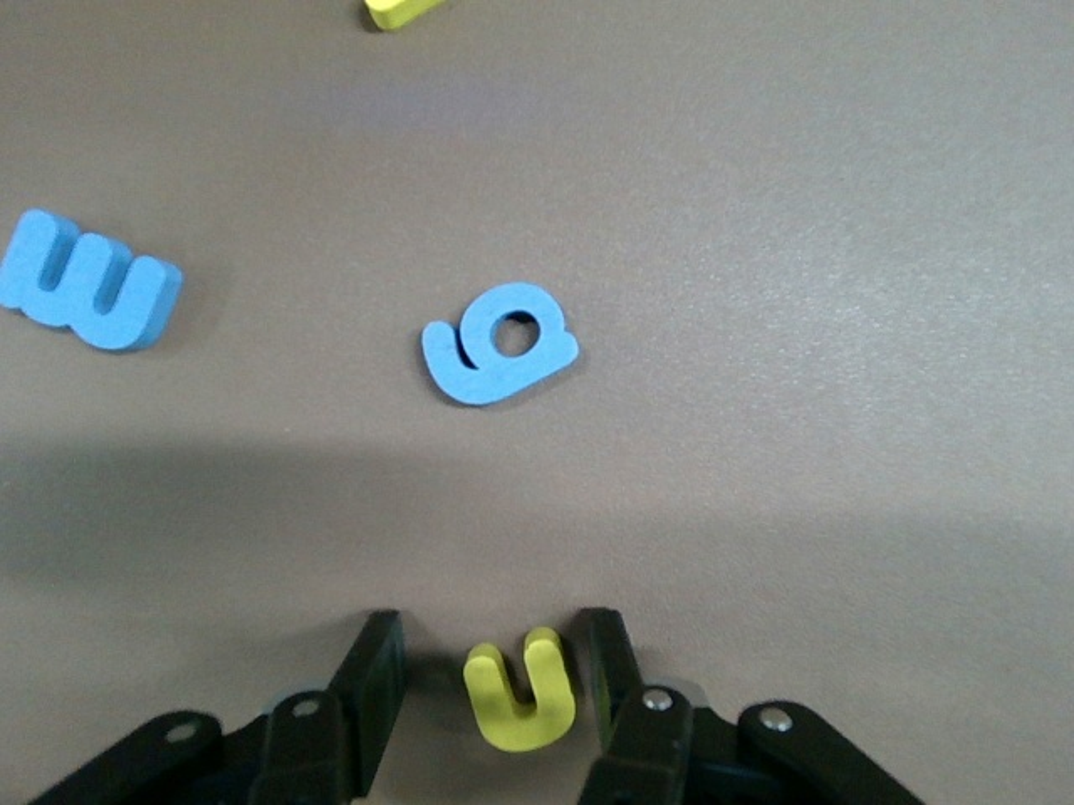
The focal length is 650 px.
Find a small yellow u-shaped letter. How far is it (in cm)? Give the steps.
Pixel: (516, 728)
Opposite edges: (472, 707), (567, 680)
Apparent span = sqrt((567 - 472)^2 + (707 - 680)^2) = 99 px
Actual span: about 2.3 cm
Depth = focal length * actual span / apparent span = 650 * 2.3 / 99 = 15.1 cm
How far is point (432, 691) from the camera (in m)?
0.155
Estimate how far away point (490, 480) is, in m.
0.155
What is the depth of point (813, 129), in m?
0.154
